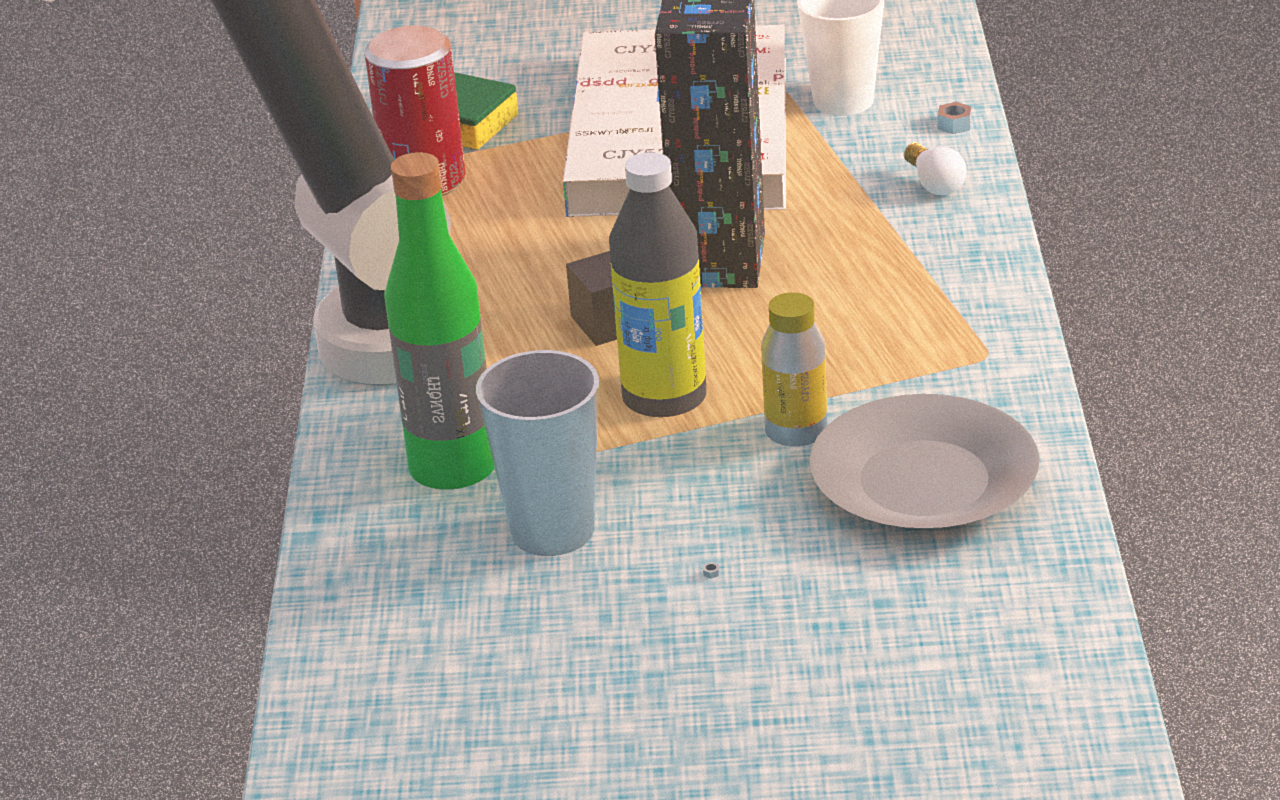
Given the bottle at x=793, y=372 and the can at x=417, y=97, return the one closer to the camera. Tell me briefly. the bottle
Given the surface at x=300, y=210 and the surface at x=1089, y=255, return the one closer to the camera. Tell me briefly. the surface at x=300, y=210
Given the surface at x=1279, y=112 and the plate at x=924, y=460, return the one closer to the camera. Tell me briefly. the plate at x=924, y=460
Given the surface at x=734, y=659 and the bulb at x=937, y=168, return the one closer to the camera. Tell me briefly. the surface at x=734, y=659
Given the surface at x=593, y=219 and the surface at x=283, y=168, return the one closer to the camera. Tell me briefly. the surface at x=593, y=219
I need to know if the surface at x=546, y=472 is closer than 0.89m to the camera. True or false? False.
